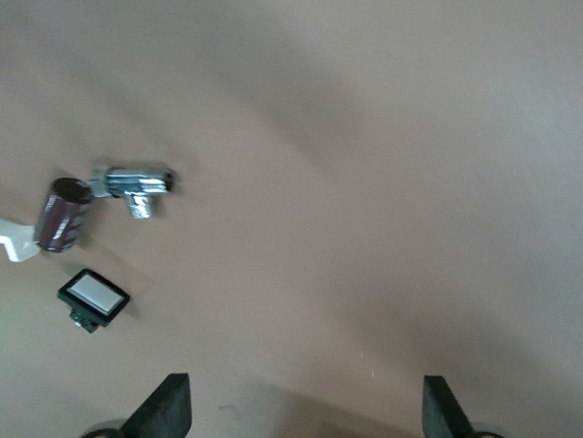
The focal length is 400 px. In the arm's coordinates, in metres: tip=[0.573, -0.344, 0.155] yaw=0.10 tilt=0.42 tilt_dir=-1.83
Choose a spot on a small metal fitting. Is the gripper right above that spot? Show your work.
Small metal fitting: pixel (135, 187)
Going straight down, the gripper lands at: (348, 233)
Gap right in the image: about -0.155 m
Gap up in the image: about 0.039 m
Image right, in the arm's axes = (cos(yaw), sin(yaw)) = (cos(0.10), sin(0.10)) = (0.995, 0.100)
Image up, in the arm's axes = (-sin(yaw), cos(yaw)) = (-0.100, 0.995)
Move = gap right * image right + gap up * image up = -0.155 * (0.995, 0.100) + 0.039 * (-0.100, 0.995) = (-0.158, 0.023) m
Target = tip + move = (0.573, -0.344) + (-0.158, 0.023) = (0.415, -0.321) m
Distance to move = sqrt((-0.158)^2 + 0.023^2) = 0.160 m
Lined up (within 0.02 m)? 0.160 >= 0.02, so no
